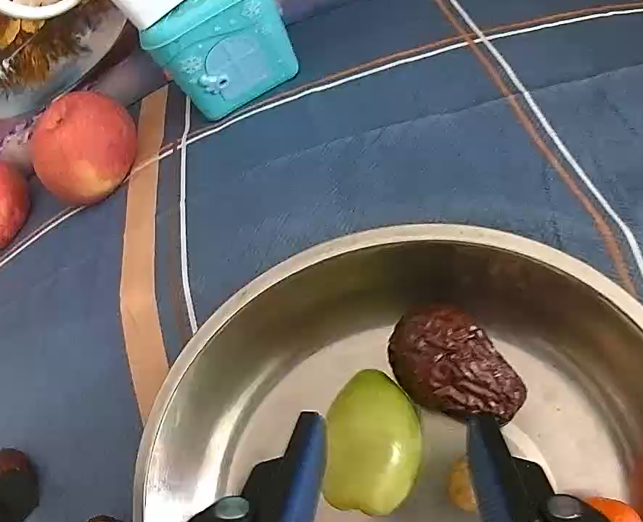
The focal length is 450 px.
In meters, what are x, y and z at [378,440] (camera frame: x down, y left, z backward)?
(0.059, -0.018, -0.138)

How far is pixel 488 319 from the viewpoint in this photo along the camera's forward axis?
0.537 ft

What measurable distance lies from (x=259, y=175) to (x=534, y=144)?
0.142 meters

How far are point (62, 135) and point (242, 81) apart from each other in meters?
0.119

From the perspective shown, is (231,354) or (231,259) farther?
(231,259)

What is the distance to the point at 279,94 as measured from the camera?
266 millimetres

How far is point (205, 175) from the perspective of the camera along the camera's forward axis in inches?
9.85

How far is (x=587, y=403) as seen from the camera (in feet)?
0.461

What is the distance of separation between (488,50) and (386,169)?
0.108 meters

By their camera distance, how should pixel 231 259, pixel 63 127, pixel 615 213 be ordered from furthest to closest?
pixel 63 127
pixel 231 259
pixel 615 213

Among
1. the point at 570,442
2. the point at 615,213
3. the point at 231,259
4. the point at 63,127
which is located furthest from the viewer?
the point at 63,127

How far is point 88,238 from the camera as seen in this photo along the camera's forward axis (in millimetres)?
267

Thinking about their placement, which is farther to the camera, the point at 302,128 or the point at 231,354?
the point at 302,128

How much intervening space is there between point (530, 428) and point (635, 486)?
0.050 metres

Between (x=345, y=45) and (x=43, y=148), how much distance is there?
0.679 feet

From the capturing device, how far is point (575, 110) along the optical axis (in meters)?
0.198

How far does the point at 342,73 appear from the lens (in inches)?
10.12

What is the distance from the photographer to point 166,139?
0.933 ft

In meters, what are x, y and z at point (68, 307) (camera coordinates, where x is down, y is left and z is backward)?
(0.024, 0.161, -0.249)

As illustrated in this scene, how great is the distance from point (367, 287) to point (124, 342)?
13.6cm

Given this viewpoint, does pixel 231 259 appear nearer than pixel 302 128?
Yes

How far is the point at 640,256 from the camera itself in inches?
6.18

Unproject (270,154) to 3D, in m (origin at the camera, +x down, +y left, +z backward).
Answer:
(-0.058, 0.029, -0.240)
